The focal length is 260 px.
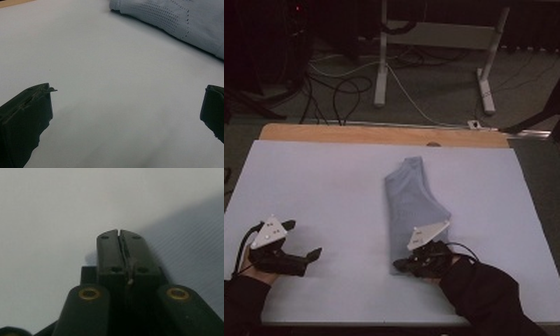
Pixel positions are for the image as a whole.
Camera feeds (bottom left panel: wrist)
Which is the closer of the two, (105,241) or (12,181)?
(105,241)

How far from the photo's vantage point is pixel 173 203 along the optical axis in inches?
5.78

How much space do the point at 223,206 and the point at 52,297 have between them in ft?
0.31

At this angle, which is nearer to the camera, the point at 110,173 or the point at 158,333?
the point at 158,333

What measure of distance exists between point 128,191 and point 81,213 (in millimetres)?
31

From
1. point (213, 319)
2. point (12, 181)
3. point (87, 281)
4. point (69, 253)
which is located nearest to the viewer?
point (213, 319)

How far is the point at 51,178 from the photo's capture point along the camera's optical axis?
0.16 metres

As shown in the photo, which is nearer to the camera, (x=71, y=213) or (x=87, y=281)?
(x=87, y=281)

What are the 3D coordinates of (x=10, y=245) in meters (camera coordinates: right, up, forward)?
(-0.058, 0.003, 0.144)

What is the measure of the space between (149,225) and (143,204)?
0.057ft

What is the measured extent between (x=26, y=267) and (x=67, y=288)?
0.086ft

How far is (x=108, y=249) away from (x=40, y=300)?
5.7cm

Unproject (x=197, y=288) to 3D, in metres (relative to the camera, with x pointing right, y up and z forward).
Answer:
(0.032, -0.014, 0.103)

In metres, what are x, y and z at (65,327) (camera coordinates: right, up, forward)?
(-0.011, -0.017, 0.061)

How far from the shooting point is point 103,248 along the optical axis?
94 millimetres

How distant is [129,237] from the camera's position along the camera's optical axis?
10.3 centimetres

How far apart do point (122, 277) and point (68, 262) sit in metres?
0.06

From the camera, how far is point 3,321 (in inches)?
5.02

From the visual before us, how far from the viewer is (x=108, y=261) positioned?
0.09 metres

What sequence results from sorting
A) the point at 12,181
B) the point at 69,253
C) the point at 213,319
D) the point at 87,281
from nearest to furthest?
the point at 213,319, the point at 87,281, the point at 69,253, the point at 12,181

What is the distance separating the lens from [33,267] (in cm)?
13.8

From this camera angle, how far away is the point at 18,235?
146 mm

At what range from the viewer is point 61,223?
14.7 centimetres
